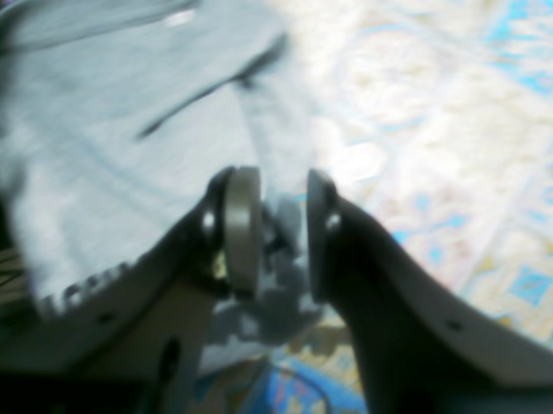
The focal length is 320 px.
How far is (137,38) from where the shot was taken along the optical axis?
20.8 centimetres

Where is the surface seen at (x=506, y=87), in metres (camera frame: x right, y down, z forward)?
(0.180, -0.094, 0.245)

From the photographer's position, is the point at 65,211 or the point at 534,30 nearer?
the point at 65,211

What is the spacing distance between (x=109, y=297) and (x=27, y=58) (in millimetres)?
218

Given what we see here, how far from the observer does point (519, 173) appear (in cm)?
24.2

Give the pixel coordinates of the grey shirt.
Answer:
(110, 143)

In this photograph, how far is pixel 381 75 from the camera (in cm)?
24.1

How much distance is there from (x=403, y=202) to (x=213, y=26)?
18.3cm

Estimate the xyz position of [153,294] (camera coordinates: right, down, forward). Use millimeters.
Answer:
(-25, 18, 65)

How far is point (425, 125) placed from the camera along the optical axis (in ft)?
0.790

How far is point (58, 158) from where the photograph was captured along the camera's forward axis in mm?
199

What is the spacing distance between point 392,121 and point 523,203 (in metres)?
0.119

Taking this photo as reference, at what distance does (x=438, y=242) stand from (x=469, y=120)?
0.321 ft

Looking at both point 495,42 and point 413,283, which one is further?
point 495,42

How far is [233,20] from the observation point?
0.699 ft

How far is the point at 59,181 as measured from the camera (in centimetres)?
19.9

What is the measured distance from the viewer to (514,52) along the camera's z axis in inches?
9.70
